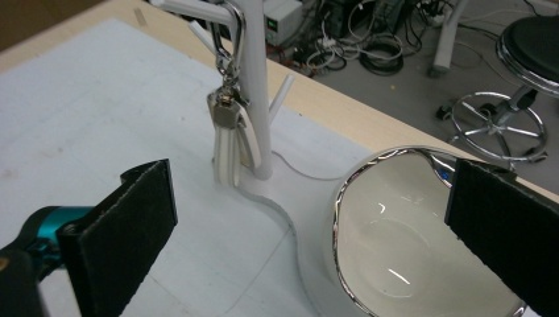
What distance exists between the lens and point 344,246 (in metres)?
0.23

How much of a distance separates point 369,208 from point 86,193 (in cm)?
28.9

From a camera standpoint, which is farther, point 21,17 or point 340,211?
point 21,17

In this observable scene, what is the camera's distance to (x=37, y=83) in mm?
400

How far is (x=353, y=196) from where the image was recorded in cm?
21.8

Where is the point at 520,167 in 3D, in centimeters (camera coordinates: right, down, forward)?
(87.9, 3.3, 103.8)

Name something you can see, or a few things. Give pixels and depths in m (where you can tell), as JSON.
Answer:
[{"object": "stand", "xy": [253, 86], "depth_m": 0.202}, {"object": "white tassel keyring", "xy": [232, 141]}]

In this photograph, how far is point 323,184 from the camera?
29.5 centimetres

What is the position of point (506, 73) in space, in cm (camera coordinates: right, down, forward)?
(107.7, -40.0, 134.4)

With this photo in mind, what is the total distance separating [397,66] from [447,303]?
136.2 cm

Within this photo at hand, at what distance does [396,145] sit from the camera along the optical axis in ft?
1.19

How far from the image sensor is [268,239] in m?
0.28

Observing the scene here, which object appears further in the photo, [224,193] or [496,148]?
[496,148]

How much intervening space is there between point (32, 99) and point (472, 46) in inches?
69.78

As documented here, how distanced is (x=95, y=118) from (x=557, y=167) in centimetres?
142.5

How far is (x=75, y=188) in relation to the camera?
0.31m

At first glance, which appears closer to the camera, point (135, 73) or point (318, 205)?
point (318, 205)

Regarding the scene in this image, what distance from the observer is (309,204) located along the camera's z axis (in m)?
0.28
